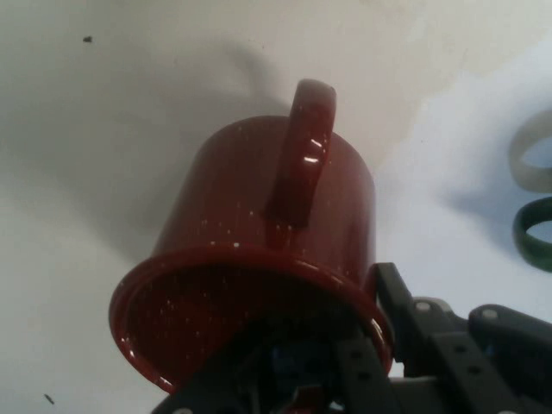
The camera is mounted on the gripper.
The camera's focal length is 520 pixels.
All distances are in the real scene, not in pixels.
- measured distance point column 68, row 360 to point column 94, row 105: 17.3 cm
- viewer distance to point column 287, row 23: 23.8 cm
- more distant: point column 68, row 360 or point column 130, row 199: point column 68, row 360
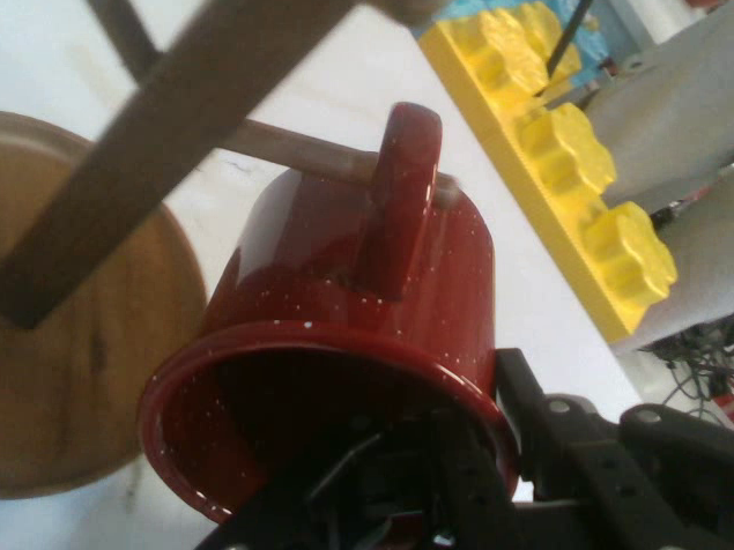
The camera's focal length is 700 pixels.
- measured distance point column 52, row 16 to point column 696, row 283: 85.0 cm
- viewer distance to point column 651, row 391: 199.7 cm
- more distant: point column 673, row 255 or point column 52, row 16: point column 673, row 255
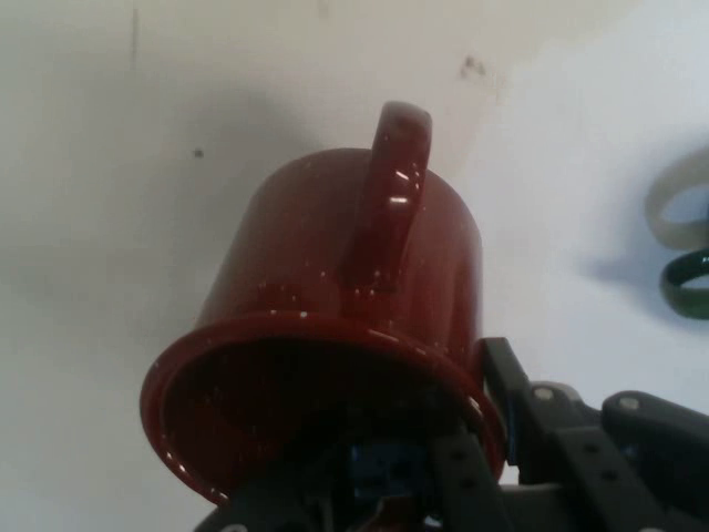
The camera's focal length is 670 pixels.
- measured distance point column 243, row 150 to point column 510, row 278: 13.8 cm
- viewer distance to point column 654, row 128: 28.7 cm
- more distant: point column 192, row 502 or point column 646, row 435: point column 192, row 502
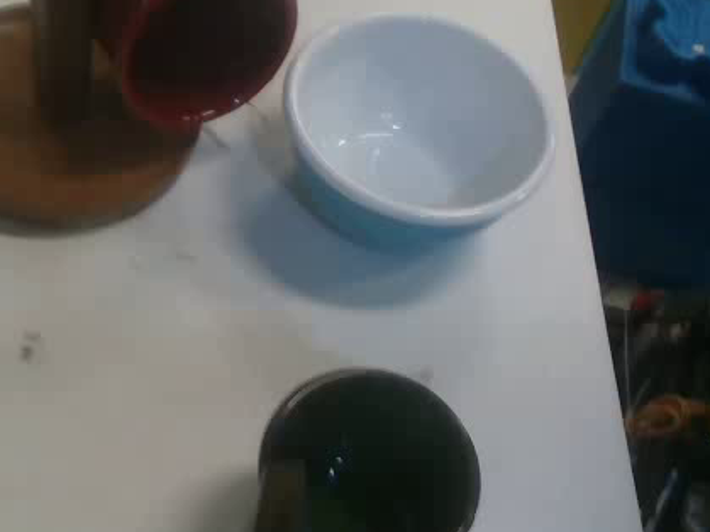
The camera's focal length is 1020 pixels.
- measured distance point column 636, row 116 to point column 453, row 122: 48.5 cm
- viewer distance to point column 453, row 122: 58.8 cm
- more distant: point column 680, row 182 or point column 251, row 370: point column 680, row 182
